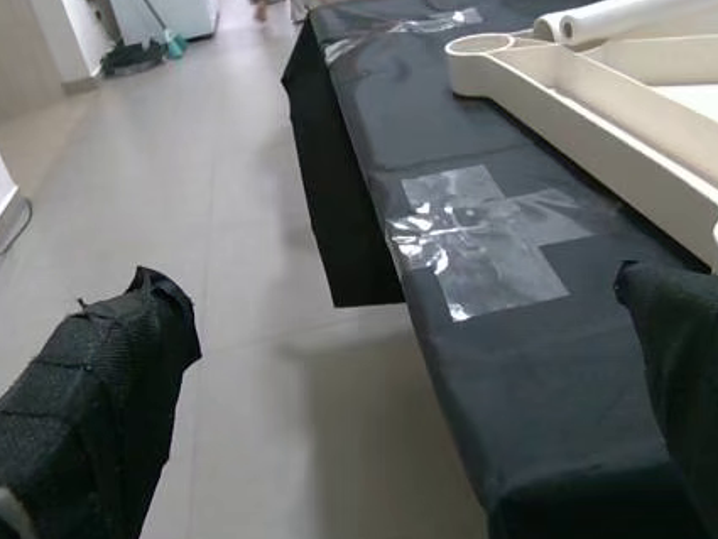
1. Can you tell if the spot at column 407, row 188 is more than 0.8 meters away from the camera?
No
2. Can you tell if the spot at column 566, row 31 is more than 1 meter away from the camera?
No
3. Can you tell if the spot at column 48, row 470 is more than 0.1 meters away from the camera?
No
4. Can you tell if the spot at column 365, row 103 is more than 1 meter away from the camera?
No
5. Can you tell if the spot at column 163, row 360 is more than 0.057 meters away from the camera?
Yes
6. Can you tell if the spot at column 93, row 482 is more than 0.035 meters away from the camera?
Yes
